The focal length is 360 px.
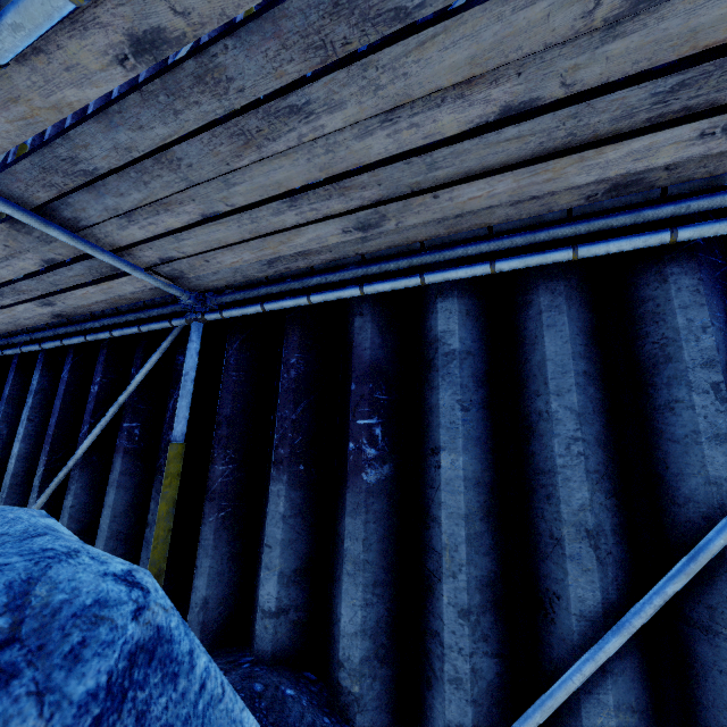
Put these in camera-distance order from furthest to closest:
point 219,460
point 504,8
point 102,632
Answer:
1. point 219,460
2. point 504,8
3. point 102,632

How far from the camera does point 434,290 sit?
203cm

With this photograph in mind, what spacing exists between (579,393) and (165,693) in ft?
5.53

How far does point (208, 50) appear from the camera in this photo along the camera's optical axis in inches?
40.4

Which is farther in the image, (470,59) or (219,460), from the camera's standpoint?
(219,460)

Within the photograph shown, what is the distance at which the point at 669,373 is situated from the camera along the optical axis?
4.97 ft

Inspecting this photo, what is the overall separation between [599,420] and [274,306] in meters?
1.85

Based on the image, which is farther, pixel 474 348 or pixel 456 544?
pixel 474 348

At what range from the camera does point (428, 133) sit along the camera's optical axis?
1266 millimetres

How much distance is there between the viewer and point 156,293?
2.62 m

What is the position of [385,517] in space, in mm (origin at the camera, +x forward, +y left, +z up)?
(1885, -115, -798)

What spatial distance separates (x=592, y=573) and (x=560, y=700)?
45 centimetres

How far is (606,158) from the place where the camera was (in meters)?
1.30

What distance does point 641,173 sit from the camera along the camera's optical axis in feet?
4.59

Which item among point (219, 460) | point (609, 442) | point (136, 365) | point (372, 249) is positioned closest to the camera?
point (609, 442)

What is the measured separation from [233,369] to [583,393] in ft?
6.75

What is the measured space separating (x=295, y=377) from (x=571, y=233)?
5.40 feet

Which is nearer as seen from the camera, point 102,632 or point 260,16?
point 102,632

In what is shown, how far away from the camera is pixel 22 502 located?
3.27 meters

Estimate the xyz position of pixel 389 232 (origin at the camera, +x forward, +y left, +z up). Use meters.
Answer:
(1.80, -0.13, 0.65)

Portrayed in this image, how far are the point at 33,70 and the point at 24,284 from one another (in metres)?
2.02

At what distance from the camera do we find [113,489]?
2.68 m

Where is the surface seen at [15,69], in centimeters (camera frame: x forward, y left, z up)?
(109, 104, 88)
